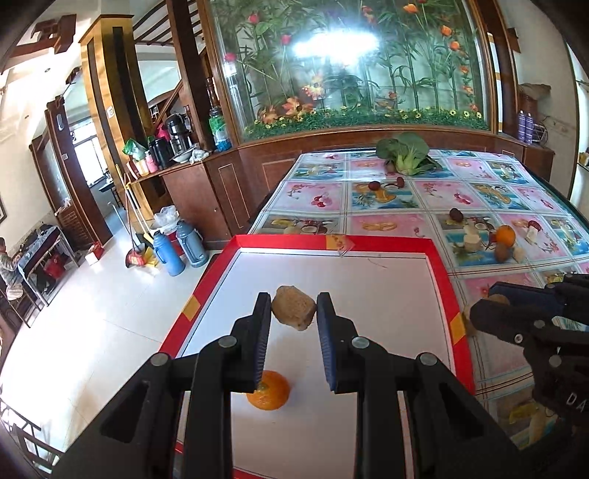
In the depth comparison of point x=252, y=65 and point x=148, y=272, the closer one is point x=252, y=65.
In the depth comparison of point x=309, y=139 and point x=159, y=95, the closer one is point x=309, y=139.
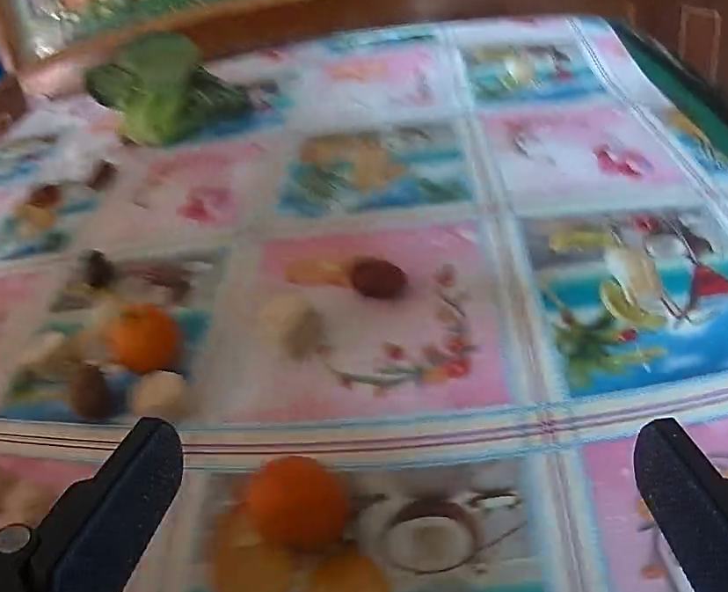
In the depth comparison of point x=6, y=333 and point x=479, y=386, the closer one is point x=479, y=386.
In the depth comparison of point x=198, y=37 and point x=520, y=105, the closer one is point x=520, y=105.
